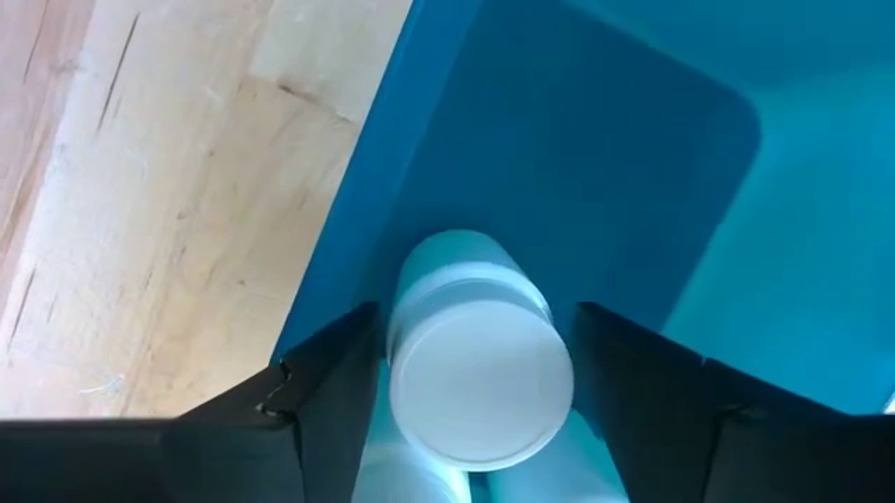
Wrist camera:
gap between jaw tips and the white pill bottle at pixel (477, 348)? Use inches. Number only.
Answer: 1.0
